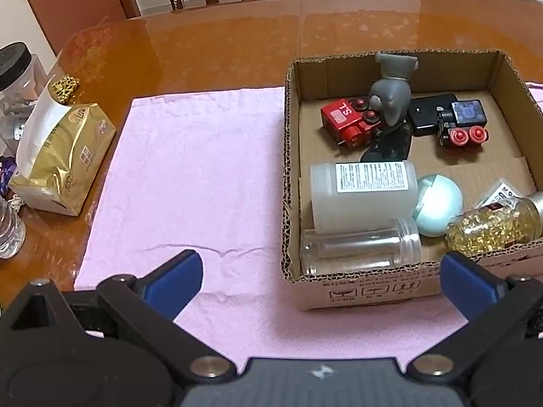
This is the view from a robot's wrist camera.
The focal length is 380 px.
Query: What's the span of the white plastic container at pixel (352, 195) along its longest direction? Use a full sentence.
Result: The maximum extent of the white plastic container at pixel (352, 195) is roughly 3.2 inches.
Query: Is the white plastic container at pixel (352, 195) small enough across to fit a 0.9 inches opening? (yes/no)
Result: No
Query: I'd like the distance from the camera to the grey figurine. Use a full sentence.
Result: The z-distance from the camera to the grey figurine is 14.4 inches.
